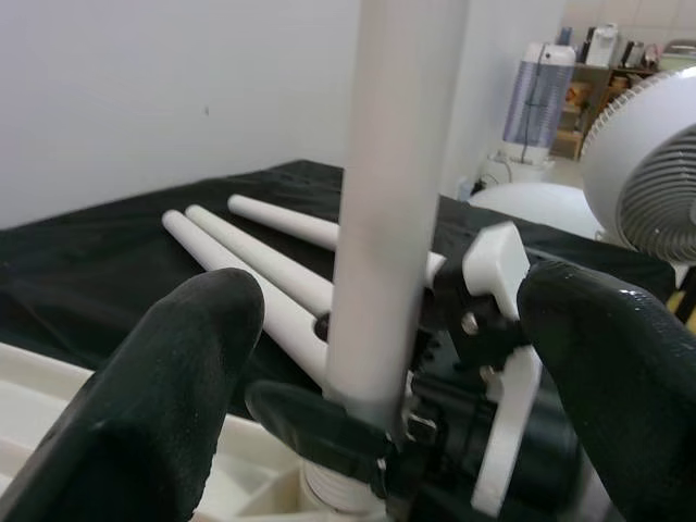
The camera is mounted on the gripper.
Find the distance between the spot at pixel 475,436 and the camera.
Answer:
Roughly 14.4 cm
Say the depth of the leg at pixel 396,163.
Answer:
Roughly 14.1 cm
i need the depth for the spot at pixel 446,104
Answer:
Roughly 13.8 cm
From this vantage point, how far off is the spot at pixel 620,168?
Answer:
Roughly 61.5 cm
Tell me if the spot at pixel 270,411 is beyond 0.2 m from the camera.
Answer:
No
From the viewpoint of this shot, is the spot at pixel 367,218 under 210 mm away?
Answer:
Yes
